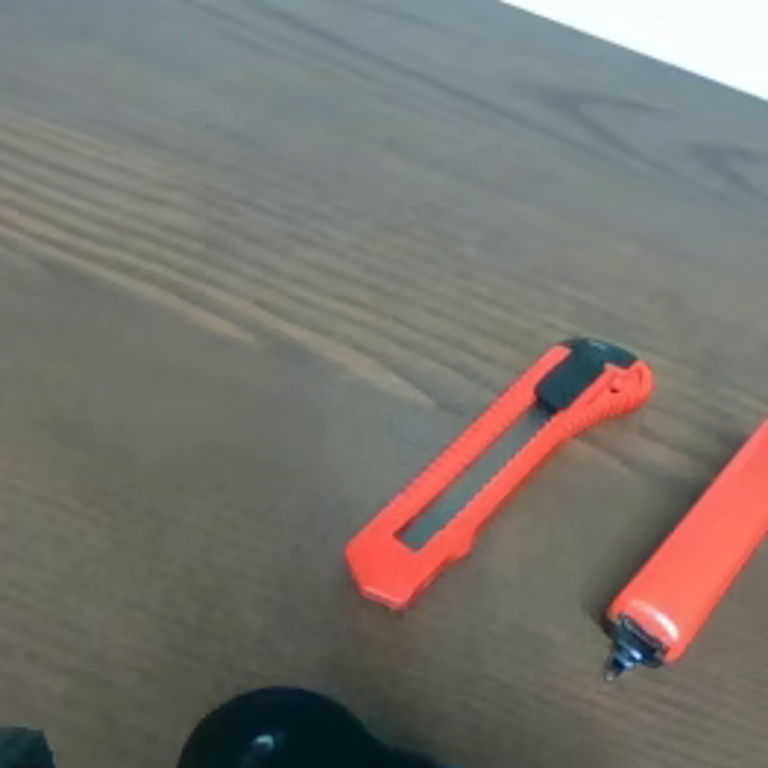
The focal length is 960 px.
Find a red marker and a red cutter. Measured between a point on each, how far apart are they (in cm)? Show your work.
Red marker: pixel (672, 593), depth: about 25.6 cm
Red cutter: pixel (587, 385), depth: about 32.5 cm
Gap in the image plane: about 6.3 cm
Depth gap = 32.5 - 25.6 = 6.9 cm
Distance = sqrt(gap in the image plane^2 + depth gap^2) = sqrt(6.3^2 + 6.9^2) = 9.3 cm
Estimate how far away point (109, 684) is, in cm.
22.7
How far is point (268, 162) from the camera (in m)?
0.387
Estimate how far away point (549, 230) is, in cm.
41.0
